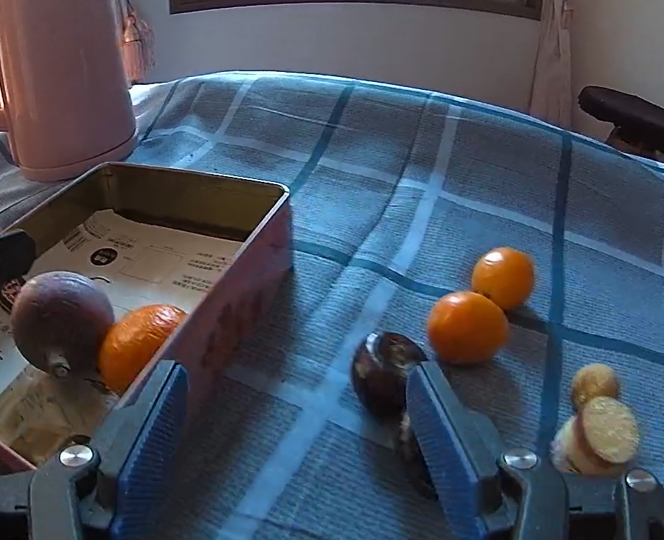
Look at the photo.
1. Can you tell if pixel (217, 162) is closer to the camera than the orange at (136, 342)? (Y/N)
N
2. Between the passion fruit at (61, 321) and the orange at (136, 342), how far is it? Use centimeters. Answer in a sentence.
Between the orange at (136, 342) and the passion fruit at (61, 321), the distance is 3.7 cm.
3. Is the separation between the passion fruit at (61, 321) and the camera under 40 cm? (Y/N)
Y
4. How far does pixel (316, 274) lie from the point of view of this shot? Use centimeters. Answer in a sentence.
The camera is separated from pixel (316, 274) by 26.6 cm.
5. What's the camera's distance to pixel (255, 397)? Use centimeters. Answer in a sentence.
The camera is separated from pixel (255, 397) by 19.2 cm.
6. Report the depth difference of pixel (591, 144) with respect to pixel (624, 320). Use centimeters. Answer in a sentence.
Pixel (591, 144) sits deeper in the scene than pixel (624, 320), by 9.2 cm.
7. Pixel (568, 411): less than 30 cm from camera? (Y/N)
Y
